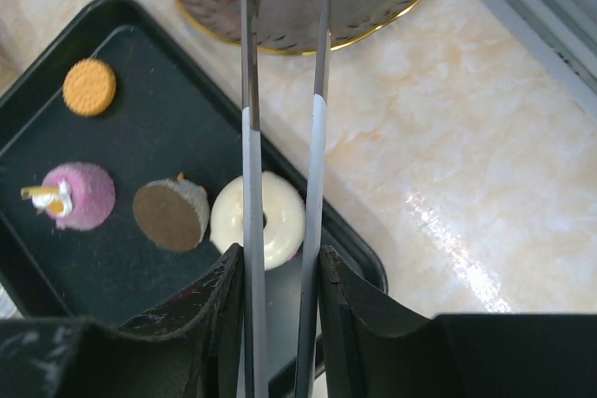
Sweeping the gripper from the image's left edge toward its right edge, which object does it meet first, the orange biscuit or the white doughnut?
the orange biscuit
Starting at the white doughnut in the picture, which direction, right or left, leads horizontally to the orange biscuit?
left
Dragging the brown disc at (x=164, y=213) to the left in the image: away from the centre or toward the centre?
away from the centre
